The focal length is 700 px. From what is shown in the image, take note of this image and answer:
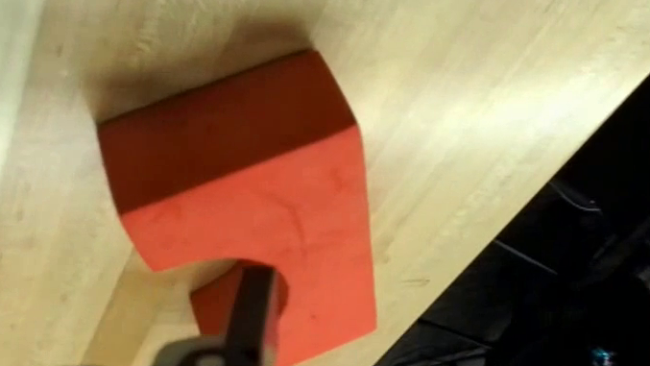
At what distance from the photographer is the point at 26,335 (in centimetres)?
28.3

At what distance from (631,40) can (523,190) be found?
92 mm

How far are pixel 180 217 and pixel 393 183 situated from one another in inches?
4.71

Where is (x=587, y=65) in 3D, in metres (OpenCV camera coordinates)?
(0.108, -0.048, 0.291)

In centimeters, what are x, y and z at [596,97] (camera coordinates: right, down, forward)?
(12.1, -3.8, 31.2)

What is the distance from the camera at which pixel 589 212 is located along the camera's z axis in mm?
2400

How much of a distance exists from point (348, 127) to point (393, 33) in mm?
49

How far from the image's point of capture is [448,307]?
2.71 metres

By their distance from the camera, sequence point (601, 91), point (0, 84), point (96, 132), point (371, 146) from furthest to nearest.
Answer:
point (601, 91) > point (371, 146) > point (96, 132) > point (0, 84)

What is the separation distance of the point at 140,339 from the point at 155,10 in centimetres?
17.4

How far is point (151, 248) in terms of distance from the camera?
212mm

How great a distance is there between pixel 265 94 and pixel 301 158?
25 millimetres

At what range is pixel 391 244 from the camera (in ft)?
1.12

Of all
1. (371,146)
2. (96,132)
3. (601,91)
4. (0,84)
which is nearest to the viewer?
(0,84)

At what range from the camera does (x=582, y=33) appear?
27.4 centimetres

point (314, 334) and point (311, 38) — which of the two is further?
point (314, 334)

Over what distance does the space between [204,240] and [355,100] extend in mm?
76

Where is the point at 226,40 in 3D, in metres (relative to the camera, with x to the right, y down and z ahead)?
(-0.029, -0.042, 0.212)

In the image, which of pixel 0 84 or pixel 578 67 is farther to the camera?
pixel 578 67

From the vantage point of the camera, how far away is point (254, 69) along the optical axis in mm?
223

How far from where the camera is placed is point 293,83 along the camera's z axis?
0.22 m

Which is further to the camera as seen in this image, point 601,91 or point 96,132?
point 601,91

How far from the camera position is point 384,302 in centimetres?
38.7
